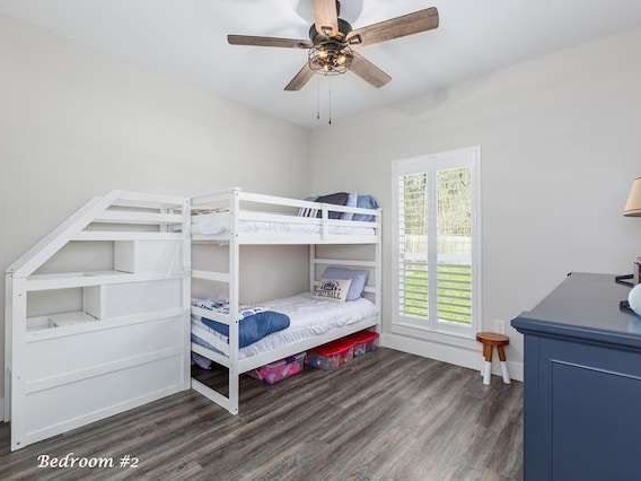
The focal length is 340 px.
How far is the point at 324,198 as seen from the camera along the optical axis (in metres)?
3.62

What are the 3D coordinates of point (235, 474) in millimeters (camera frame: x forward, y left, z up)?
(1649, 419, -1145)

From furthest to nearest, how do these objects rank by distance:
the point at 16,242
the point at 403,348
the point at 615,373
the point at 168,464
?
1. the point at 403,348
2. the point at 16,242
3. the point at 168,464
4. the point at 615,373

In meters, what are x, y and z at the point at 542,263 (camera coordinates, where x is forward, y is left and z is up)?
(2.75, -1.76, -0.18)

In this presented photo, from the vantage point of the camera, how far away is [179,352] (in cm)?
253

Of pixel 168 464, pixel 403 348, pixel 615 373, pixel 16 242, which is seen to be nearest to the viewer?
pixel 615 373

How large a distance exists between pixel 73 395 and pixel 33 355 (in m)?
0.35

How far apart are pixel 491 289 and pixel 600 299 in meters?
1.83

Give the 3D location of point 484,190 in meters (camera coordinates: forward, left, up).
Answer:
(3.00, -1.43, 0.44)

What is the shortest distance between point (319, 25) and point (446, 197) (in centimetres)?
196

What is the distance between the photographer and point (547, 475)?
2.71ft

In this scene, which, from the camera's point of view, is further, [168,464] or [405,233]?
[405,233]

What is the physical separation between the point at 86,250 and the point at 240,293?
1449 mm

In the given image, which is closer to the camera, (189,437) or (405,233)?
(189,437)

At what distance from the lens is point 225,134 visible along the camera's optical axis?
336cm

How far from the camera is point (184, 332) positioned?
2.56 m

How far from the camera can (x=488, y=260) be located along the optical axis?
2992mm

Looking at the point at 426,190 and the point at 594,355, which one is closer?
the point at 594,355

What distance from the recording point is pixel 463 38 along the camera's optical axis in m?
2.44

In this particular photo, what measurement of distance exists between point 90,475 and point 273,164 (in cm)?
307

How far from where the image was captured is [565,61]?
263 cm

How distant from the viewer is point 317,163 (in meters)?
4.27

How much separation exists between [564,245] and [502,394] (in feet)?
4.00
